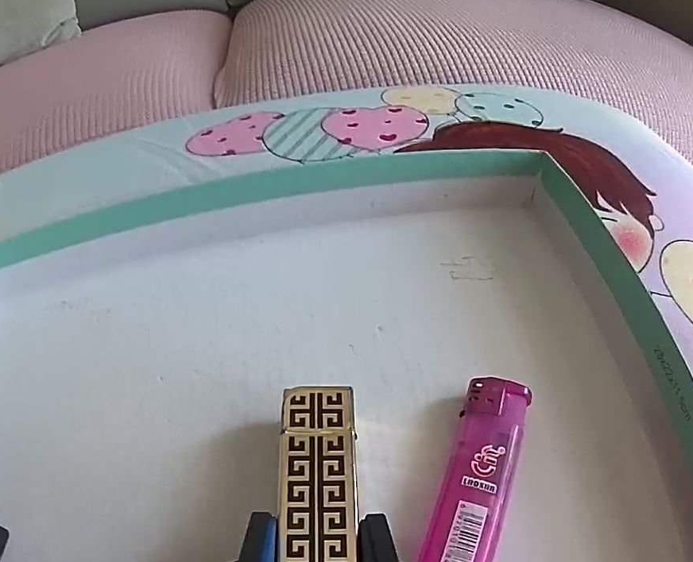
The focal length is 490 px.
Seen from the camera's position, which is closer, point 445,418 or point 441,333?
point 445,418

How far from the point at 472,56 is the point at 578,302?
12.64 inches

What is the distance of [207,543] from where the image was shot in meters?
0.122

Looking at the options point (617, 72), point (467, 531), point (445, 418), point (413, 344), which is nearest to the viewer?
point (467, 531)

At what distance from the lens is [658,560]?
0.109 m

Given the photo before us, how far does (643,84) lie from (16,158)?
24.16 inches

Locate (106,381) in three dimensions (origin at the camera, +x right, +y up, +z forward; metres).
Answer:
(-0.089, -0.034, 0.163)

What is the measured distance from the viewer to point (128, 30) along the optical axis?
0.621m

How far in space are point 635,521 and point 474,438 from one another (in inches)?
2.40

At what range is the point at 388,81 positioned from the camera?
39.2cm

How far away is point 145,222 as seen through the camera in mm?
197

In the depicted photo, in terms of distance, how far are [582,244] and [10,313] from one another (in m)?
0.255

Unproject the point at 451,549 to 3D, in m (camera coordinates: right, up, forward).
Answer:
(0.028, -0.067, 0.109)

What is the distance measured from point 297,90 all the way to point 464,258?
27.2cm

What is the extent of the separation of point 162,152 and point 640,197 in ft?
0.909

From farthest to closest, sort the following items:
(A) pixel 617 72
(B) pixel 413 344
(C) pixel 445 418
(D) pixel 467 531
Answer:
1. (A) pixel 617 72
2. (B) pixel 413 344
3. (C) pixel 445 418
4. (D) pixel 467 531

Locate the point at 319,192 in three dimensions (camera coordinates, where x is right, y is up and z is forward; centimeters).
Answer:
(-1.1, 3.8, 20.4)

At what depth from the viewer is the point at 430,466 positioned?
0.136 meters

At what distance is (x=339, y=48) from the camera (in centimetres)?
42.7

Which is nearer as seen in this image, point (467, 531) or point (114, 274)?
point (467, 531)

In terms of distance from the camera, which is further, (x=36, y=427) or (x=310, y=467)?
(x=36, y=427)

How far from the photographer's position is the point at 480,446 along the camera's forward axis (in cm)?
13.0

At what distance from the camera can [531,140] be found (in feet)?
0.889
